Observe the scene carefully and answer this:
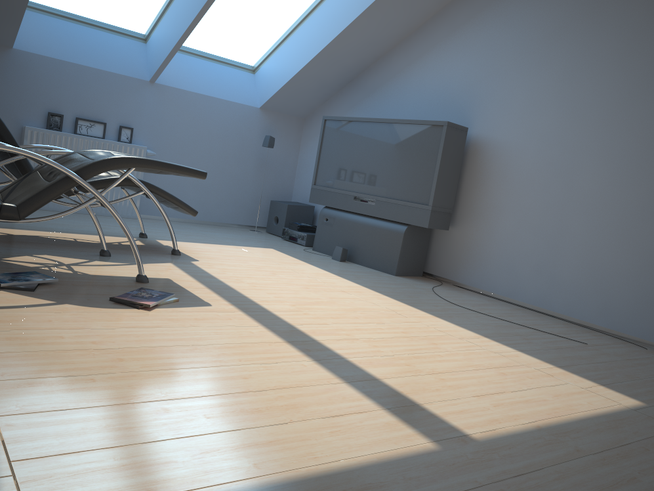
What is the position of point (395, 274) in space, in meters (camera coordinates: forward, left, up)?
(5.38, -0.63, -0.26)

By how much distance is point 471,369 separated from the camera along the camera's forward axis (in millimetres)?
2732

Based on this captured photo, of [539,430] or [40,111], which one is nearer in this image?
[539,430]

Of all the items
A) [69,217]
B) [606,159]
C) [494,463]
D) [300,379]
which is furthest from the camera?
[69,217]

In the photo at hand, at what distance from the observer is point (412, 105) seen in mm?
6019

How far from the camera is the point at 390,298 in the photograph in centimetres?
420

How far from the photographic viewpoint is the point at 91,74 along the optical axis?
598cm

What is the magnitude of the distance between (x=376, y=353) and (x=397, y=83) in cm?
417

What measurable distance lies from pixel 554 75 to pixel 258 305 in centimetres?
318

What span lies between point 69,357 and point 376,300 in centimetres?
235

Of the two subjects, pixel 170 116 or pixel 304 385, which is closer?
pixel 304 385

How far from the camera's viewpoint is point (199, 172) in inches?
140

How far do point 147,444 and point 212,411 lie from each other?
293 mm

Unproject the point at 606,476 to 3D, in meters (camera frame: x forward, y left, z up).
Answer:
(1.81, -0.87, -0.72)

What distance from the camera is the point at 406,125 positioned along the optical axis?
17.9ft

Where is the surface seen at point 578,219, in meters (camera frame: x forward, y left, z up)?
(4.50, -1.94, 0.20)

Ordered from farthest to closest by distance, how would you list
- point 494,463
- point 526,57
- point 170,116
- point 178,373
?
point 170,116
point 526,57
point 178,373
point 494,463

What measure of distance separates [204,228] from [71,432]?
515 centimetres

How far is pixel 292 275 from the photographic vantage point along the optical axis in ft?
14.7

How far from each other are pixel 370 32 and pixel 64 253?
12.5ft

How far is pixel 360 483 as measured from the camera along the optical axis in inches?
59.5

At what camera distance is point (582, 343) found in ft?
12.3

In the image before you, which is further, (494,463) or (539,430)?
(539,430)
